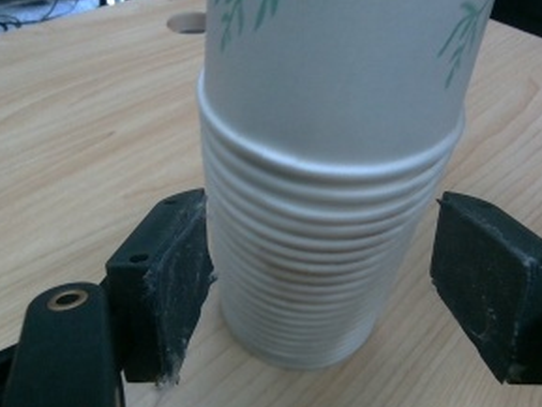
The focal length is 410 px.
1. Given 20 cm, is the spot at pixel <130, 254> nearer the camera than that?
yes
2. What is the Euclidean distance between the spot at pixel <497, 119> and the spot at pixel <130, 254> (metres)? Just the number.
0.30
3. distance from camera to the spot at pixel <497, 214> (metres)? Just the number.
0.09
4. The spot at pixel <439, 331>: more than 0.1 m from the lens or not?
yes
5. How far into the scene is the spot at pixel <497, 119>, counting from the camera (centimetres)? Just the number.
29
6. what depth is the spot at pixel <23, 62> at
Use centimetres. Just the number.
33
